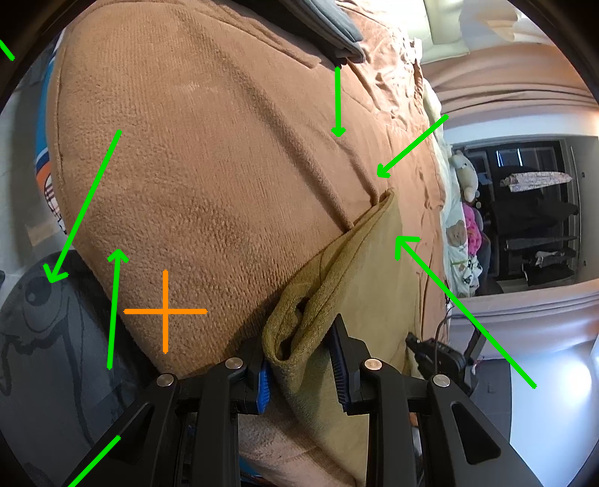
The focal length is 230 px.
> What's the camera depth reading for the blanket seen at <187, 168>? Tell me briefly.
3.1 inches or so.
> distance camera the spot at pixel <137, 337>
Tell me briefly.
Roughly 2.6 inches.
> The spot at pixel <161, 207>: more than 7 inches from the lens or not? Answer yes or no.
No.
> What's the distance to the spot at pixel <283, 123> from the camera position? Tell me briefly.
The depth is 4.9 inches.
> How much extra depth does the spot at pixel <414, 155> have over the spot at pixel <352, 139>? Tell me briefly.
Depth difference is 12.2 inches.
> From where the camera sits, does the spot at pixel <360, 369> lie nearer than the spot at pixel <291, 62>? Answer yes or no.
Yes.
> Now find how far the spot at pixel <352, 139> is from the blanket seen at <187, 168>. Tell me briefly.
It comes to 8.6 inches.
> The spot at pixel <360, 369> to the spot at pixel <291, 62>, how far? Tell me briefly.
I get 9.3 inches.
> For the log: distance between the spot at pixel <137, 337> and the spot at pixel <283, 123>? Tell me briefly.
About 5.4 inches, straight-line.
